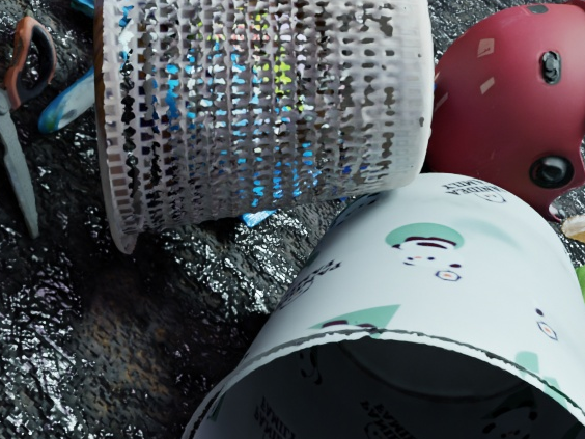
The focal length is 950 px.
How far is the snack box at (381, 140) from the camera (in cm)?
89.6
